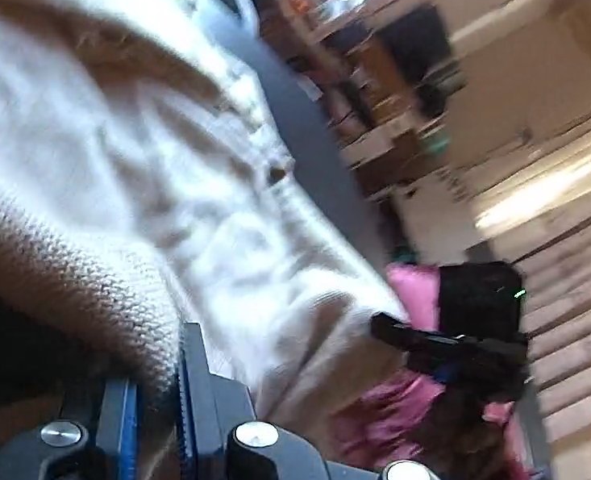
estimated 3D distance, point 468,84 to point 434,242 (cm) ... 108.0
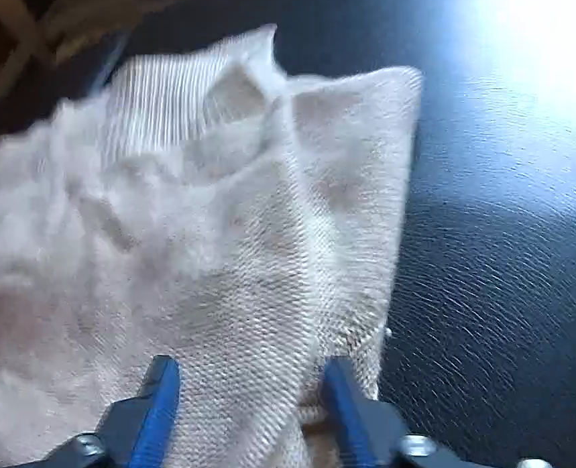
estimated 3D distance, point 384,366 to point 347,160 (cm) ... 8.4
